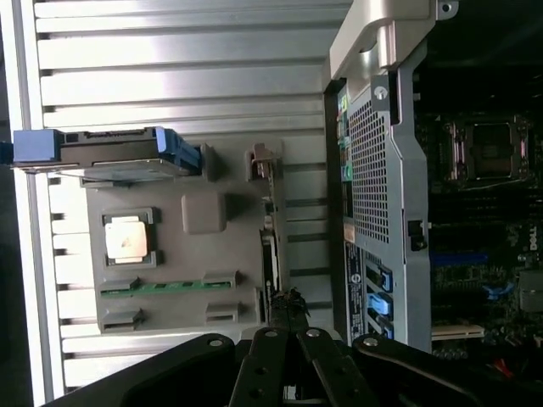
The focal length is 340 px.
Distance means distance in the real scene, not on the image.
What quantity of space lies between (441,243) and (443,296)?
59mm

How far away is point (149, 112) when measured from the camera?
37.2 centimetres

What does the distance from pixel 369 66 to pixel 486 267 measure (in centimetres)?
26.4

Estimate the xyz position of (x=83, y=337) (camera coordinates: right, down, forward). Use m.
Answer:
(-0.215, 0.150, 0.380)

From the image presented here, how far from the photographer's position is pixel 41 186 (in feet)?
1.220

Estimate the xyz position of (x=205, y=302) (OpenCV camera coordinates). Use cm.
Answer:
(-7.3, 10.7, 37.5)

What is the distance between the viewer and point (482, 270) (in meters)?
0.370

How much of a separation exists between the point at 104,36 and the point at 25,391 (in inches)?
16.61

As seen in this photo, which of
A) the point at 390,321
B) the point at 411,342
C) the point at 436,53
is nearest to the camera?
the point at 411,342

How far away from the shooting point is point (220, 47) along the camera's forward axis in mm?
371

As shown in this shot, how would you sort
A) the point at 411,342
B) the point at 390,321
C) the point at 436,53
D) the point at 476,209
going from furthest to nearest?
the point at 476,209 → the point at 436,53 → the point at 390,321 → the point at 411,342

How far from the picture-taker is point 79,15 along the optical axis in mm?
368

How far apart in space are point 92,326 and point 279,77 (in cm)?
35.5

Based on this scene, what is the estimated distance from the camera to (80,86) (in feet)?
1.216

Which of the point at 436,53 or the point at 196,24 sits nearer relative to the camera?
the point at 436,53

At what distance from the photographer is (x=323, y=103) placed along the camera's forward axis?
367mm

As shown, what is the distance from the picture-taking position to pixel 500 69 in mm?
358

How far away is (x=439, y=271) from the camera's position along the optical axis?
36.8 cm

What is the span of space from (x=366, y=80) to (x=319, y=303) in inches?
9.53

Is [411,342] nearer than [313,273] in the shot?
Yes

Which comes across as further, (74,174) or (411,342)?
(74,174)

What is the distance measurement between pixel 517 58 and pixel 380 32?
0.754 feet

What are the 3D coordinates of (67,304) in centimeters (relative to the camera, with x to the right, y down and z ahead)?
(-23.2, 11.1, 37.8)
